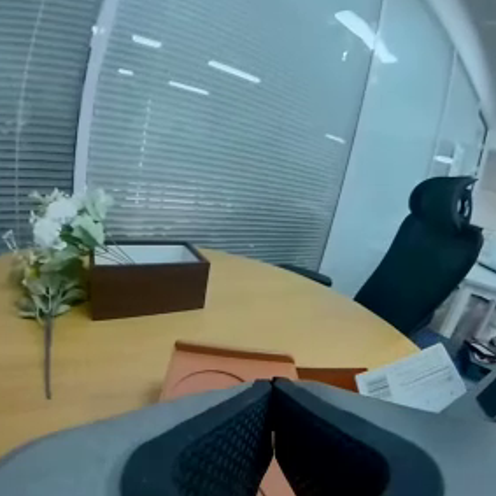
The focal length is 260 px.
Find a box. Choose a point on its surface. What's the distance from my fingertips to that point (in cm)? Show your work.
Where the fingertips would meet: at (277, 370), depth: about 11.0 cm
Box: at (167, 277), depth: about 42.6 cm
Ahead = object depth - fingertip depth = 42.6 - 11.0 = 31.6 cm
Right of the fingertips: about -16.1 cm
Down from the fingertips: about -0.5 cm
Distance = sqrt(ahead^2 + right^2 + down^2) = sqrt(31.6^2 + (-16.1)^2 + (-0.5)^2) = 35.5 cm
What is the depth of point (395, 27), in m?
1.077
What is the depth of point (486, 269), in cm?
152.0
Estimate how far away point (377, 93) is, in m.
1.176
